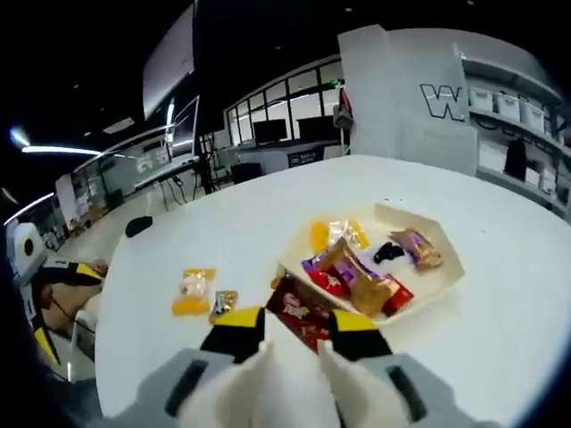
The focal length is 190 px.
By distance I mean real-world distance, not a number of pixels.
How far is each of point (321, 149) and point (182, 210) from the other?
2129 millimetres

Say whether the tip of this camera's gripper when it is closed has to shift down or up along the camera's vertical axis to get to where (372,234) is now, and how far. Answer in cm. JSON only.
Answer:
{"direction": "up", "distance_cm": 4.2}

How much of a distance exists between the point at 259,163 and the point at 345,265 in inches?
96.00

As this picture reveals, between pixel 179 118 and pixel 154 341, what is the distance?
91.0 centimetres

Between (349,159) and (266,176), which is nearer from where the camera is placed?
(266,176)

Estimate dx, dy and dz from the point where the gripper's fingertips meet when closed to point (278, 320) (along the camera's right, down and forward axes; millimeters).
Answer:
(-26, 35, 31)

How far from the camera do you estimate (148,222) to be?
1.348 ft

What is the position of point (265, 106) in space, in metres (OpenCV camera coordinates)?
(-0.762, -3.088, 4.150)

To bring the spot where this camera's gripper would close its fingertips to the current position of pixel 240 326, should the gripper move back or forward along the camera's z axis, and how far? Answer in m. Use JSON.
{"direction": "back", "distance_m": 0.050}

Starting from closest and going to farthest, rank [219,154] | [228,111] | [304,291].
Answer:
1. [304,291]
2. [219,154]
3. [228,111]

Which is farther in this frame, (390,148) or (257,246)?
(390,148)

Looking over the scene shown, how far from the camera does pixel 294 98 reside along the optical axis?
3.465 metres

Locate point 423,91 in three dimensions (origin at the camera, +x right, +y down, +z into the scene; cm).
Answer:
(155.9, -161.8, 142.0)

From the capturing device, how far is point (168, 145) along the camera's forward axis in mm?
4886

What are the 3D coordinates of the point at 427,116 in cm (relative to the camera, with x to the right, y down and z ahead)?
(160.0, -130.4, 154.1)

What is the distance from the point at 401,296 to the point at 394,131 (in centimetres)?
243.9

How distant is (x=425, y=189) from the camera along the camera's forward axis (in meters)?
0.424

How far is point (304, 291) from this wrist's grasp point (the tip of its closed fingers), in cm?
3.8

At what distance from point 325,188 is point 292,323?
392 millimetres

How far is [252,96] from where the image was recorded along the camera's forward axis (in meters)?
4.304

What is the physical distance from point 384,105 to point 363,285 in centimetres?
250.7

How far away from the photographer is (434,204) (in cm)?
33.5

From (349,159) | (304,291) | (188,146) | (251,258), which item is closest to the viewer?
(304,291)

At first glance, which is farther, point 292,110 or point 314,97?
point 292,110

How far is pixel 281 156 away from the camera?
82.14 inches

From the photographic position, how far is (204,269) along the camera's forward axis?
221 mm

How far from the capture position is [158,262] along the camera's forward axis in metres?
0.256
